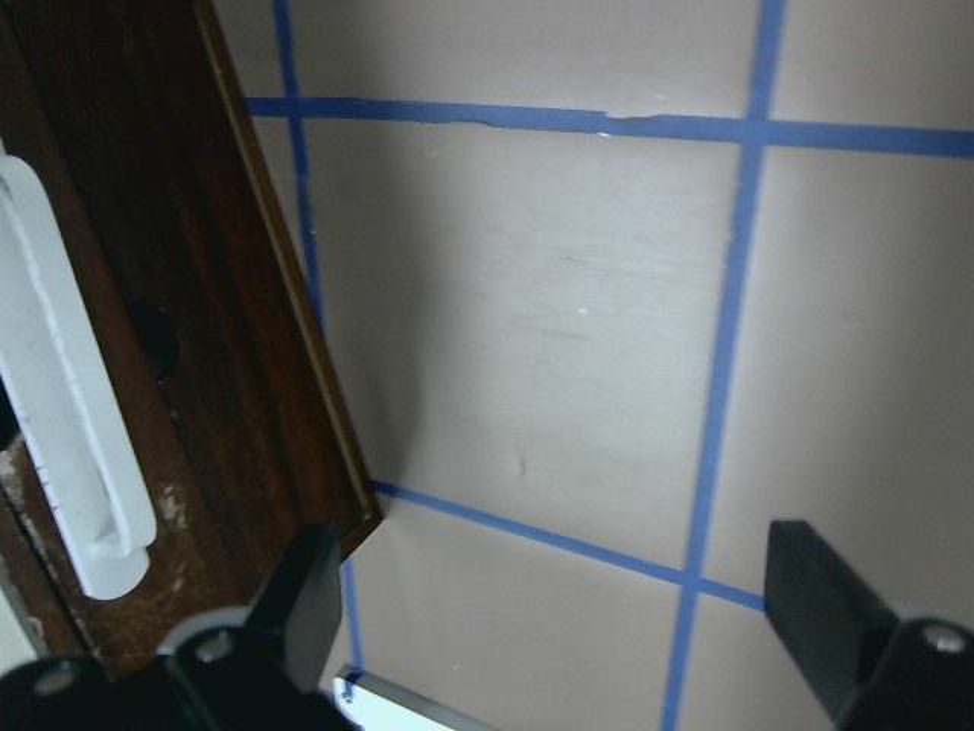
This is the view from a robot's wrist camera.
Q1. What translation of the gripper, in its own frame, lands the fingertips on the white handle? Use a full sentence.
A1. The hand-frame displacement from the fingertips to the white handle is 0.184 meters left, 0.013 meters up and 0.111 meters forward.

